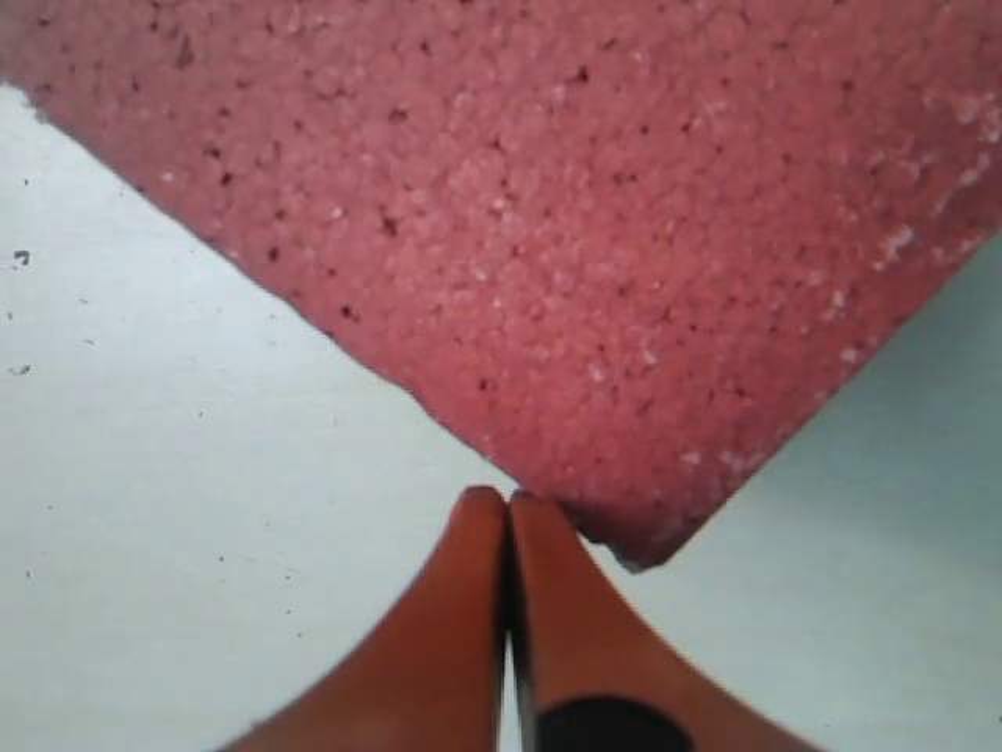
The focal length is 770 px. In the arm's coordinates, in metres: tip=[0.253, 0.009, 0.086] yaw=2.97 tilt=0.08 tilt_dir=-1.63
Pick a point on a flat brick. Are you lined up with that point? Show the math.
Flat brick: pixel (547, 235)
Spot straight below the gripper: (507, 362)
Error right in the picture ≈ 0.006 m
Error up in the picture ≈ 0.048 m
Picture right, in the arm's axes = (cos(yaw), sin(yaw)) = (cos(2.97), sin(2.97)) = (-0.985, 0.171)
Picture up, in the arm's axes = (-sin(yaw), cos(yaw)) = (-0.171, -0.985)
Move = error right × picture right + error up × picture up = 0.006 × (-0.985, 0.171) + 0.048 × (-0.171, -0.985) = (-0.014, -0.046) m
Target = tip + move = (0.253, 0.009) + (-0.014, -0.046) = (0.239, -0.037) m
Distance to move = √((-0.014)² + (-0.046)²) = 0.048 m
Lined up (within 0.02 m)? 0.048 ≥ 0.02, so no
